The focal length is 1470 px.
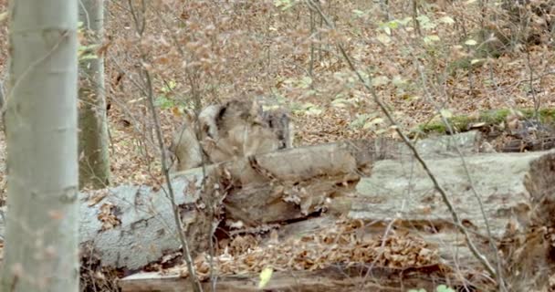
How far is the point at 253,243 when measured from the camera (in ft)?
39.3

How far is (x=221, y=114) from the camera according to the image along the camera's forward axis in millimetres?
15531

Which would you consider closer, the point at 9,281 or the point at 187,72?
the point at 9,281

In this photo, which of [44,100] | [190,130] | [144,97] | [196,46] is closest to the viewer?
[44,100]

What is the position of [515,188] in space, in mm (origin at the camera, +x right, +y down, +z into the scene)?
(1526, 272, 9437)

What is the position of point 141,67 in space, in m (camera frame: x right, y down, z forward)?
(-0.89, -0.52, 9.68)

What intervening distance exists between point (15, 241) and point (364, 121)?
11.6 meters

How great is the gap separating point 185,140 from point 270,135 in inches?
40.8

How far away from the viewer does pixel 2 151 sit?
21953 mm

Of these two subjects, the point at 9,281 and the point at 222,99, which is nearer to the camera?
the point at 9,281

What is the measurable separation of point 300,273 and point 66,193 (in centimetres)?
517

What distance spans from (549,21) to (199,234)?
24.1 ft

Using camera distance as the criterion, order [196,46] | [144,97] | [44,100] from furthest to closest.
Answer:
[144,97] → [196,46] → [44,100]

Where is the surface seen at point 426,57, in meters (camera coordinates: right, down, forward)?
(1.62, -0.97, 16.00)

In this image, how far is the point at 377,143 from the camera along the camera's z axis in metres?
12.0

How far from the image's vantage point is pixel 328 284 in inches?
380

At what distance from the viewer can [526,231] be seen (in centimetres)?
930

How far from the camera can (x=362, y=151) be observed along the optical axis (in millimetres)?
11937

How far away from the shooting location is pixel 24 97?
15.0 feet

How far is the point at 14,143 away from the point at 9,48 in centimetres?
31

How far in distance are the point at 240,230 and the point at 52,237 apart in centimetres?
762

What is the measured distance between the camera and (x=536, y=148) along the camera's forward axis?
41.3 feet
